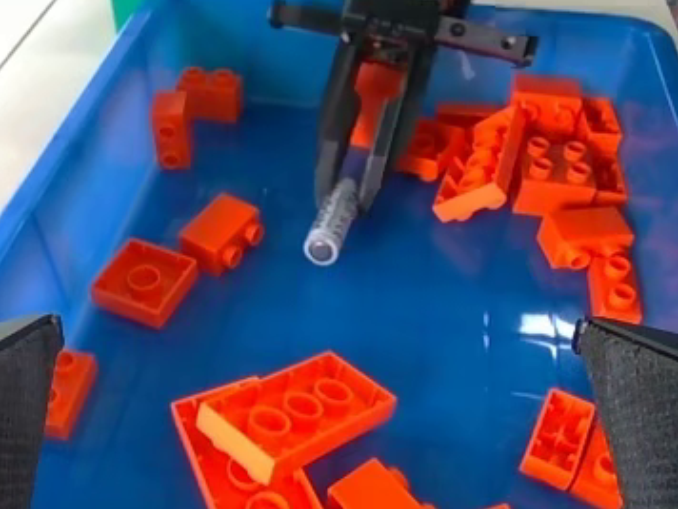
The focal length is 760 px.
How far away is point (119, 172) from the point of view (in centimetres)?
29.7

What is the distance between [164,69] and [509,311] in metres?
0.185

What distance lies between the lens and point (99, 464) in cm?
22.7

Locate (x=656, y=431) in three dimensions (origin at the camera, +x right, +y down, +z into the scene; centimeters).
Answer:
(3.5, 2.0, 8.6)

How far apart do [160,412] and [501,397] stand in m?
0.114

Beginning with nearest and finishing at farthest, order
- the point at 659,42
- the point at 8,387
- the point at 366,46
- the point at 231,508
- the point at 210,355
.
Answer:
the point at 8,387 → the point at 231,508 → the point at 210,355 → the point at 366,46 → the point at 659,42

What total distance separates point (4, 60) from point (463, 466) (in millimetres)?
334

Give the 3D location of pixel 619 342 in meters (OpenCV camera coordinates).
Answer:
(0.035, 0.011, 0.097)

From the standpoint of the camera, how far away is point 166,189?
324 mm

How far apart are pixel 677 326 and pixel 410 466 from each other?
0.327ft

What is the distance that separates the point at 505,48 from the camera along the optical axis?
28.5 centimetres

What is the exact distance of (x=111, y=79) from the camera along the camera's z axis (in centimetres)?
28.7

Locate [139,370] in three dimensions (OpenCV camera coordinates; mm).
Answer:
(-69, 41, 254)

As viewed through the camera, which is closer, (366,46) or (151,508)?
(151,508)

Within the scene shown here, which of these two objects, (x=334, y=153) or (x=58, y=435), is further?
(x=334, y=153)

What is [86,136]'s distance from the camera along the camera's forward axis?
0.266 m

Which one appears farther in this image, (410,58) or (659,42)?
(659,42)

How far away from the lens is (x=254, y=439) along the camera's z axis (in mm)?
213

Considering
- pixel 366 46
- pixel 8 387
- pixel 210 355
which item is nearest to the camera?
pixel 8 387

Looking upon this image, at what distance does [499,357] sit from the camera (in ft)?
0.886

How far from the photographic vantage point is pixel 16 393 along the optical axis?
3.14 inches

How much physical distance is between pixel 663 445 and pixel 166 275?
21.8 centimetres

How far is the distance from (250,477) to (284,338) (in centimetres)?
6.2
